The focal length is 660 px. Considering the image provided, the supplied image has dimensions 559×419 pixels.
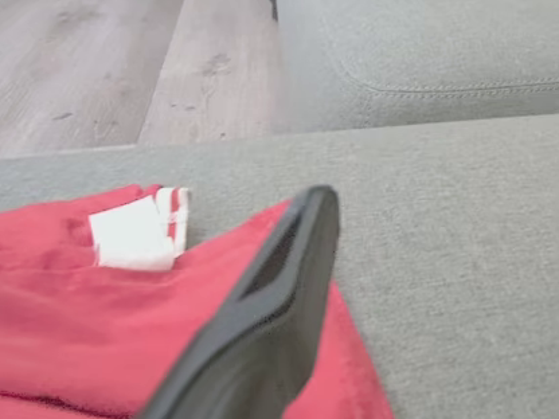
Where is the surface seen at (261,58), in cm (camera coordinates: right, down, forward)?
(-4.0, -34.8, 155.7)

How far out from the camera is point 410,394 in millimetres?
206

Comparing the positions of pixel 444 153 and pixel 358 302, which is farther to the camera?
pixel 444 153

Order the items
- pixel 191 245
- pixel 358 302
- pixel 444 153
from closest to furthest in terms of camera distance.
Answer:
pixel 358 302 → pixel 191 245 → pixel 444 153

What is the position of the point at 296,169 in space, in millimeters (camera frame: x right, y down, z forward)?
(9, -20, 347)

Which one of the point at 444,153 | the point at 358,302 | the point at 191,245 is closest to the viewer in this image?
the point at 358,302

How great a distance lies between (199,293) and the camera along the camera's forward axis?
0.252m

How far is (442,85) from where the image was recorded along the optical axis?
0.540 metres

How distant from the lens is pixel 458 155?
342 mm

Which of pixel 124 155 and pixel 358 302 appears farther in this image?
pixel 124 155

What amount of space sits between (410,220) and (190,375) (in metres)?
0.225

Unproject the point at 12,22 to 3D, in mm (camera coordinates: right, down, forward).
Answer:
(-673, -492, 1902)

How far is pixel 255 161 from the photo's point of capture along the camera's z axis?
36.2 centimetres

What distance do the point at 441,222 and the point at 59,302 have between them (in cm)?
14.6

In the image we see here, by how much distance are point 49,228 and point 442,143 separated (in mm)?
194

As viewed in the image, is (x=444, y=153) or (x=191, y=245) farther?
(x=444, y=153)

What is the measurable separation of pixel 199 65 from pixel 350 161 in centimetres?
125.3

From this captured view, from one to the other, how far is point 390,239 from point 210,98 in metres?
1.126

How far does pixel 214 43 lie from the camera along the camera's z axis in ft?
5.434

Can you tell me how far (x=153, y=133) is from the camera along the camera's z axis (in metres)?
1.256

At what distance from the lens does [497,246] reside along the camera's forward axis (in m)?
0.261

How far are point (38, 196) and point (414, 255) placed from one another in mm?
188

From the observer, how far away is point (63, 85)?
1486mm
